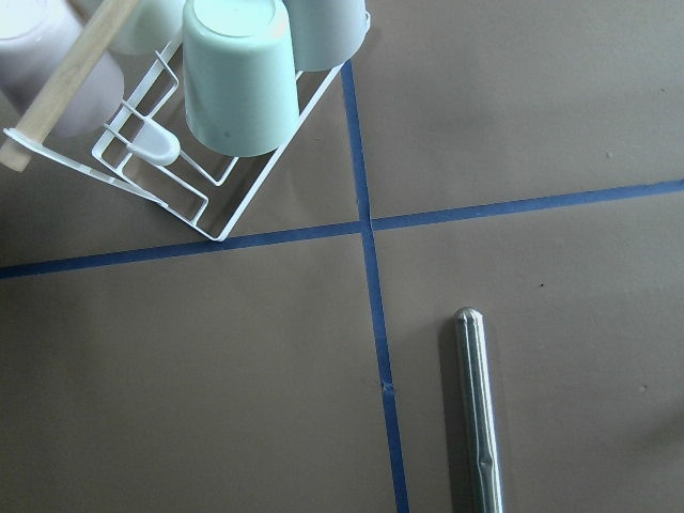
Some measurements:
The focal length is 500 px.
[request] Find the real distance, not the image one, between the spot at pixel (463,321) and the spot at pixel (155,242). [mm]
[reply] 262 millimeters.
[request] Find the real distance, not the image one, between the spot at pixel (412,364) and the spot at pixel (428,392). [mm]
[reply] 26 millimeters.
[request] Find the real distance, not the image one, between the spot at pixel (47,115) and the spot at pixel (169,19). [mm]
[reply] 128 millimeters.
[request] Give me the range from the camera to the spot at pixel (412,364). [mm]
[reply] 407 millimeters.
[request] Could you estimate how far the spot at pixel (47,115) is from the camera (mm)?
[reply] 253 millimeters.
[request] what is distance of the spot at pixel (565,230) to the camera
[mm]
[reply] 408 millimeters.
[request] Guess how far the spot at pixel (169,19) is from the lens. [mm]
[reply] 337 millimeters.
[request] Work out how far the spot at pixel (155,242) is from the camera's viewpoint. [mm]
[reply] 419 millimeters.
